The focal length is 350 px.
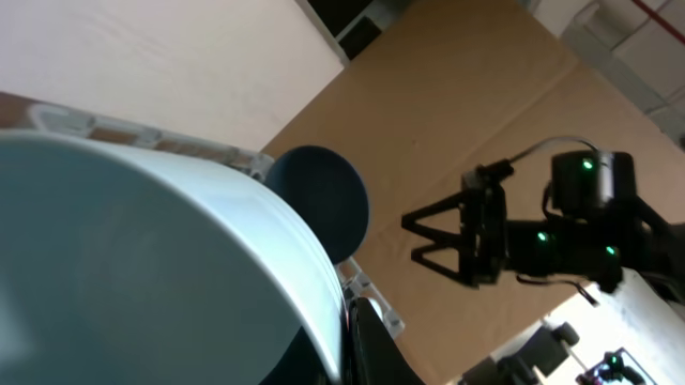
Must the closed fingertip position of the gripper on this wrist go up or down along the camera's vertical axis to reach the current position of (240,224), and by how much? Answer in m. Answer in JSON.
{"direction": "up", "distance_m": 0.027}

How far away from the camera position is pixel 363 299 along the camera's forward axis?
8.9 cm

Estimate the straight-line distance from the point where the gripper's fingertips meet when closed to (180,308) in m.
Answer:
0.07

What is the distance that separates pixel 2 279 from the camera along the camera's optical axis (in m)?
0.11

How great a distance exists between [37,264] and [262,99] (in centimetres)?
75.6

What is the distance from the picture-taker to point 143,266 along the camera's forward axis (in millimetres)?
127

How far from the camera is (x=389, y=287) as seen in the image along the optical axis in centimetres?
91.9

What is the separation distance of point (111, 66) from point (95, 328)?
503 millimetres

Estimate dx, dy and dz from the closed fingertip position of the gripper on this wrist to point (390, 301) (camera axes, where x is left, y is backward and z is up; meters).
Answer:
(-0.121, -0.822, -0.252)

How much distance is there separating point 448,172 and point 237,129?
0.54 metres

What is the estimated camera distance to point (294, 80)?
852 mm

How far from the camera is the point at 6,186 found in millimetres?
95

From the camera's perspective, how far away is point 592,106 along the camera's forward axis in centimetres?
79.4

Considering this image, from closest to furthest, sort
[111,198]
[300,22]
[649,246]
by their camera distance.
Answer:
[111,198]
[649,246]
[300,22]

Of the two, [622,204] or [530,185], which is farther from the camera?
[530,185]

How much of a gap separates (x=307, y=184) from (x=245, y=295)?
1.591 feet

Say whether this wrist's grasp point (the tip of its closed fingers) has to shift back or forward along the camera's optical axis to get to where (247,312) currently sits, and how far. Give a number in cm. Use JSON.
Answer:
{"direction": "forward", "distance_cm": 3.4}

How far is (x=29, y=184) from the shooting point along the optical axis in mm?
98

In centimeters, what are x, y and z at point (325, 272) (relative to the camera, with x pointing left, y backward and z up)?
(0.5, -9.3, -2.1)

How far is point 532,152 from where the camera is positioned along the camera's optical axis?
828 mm

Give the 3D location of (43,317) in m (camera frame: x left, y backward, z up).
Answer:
(0.102, -0.117, -0.042)

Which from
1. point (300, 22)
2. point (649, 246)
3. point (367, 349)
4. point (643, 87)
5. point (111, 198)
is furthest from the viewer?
point (643, 87)

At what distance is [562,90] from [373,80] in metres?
0.46

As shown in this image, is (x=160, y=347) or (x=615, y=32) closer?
(x=160, y=347)

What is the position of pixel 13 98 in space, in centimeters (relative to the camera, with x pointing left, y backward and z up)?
(42.5, -44.1, 12.0)

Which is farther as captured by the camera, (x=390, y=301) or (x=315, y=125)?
(x=315, y=125)

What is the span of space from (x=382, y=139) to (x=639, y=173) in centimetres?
58.7
